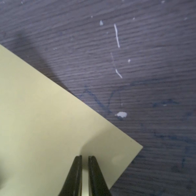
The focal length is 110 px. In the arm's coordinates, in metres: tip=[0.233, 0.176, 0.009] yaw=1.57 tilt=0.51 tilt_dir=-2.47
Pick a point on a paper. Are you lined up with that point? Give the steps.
Paper: at (31, 115)
Spot straight below the gripper: (88, 161)
Offset right in the image ≈ -0.052 m
Offset up in the image ≈ 0.036 m
Image right, in the arm's axes = (cos(yaw), sin(yaw)) = (cos(1.57), sin(1.57)) = (0.001, 1.000)
Image up, in the arm's axes = (-sin(yaw), cos(yaw)) = (-1.000, 0.001)
Move = offset right × image right + offset up × image up = -0.052 × (0.001, 1.000) + 0.036 × (-1.000, 0.001) = (-0.036, -0.052) m
New position = tip + move = (0.233, 0.176) + (-0.036, -0.052) = (0.197, 0.124) m
Length of the move = √((-0.036)² + (-0.052)²) = 0.063 m
Lined up (within 0.02 m)? 0.063 ≥ 0.02, so no
